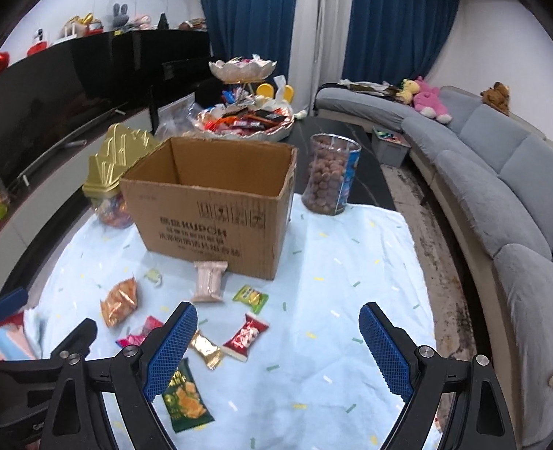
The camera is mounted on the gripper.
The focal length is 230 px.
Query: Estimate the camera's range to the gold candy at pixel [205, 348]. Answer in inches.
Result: Approximately 9.5 in.
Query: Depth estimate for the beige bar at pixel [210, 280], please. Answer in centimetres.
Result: Looks like 29.2 cm.
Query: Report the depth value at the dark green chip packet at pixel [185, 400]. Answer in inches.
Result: Its depth is about 7.3 in.
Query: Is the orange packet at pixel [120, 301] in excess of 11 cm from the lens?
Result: Yes.
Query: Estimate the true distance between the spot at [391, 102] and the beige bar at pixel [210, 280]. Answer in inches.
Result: The distance is about 83.5 in.
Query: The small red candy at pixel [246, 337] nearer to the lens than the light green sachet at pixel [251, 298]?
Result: Yes.
